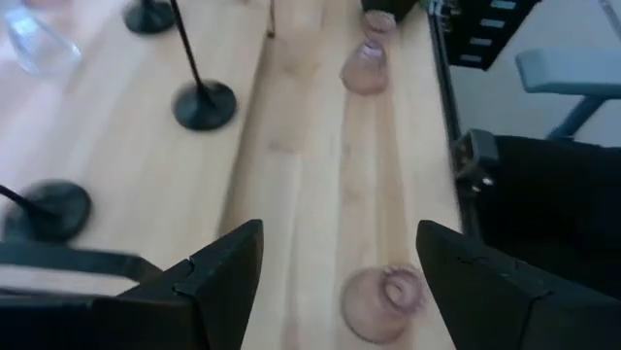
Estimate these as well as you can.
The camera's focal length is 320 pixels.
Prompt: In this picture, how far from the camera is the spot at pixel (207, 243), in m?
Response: 0.283 m from the camera.

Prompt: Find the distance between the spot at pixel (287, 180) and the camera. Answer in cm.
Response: 37.3 cm, roughly.

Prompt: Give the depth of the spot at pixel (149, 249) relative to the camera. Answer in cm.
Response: That's 27.6 cm.

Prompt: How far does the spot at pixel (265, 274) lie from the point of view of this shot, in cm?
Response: Estimated at 32.0 cm.

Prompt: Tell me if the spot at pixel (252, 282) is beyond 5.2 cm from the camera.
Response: yes

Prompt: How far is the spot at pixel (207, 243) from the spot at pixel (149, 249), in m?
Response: My estimate is 0.049 m.

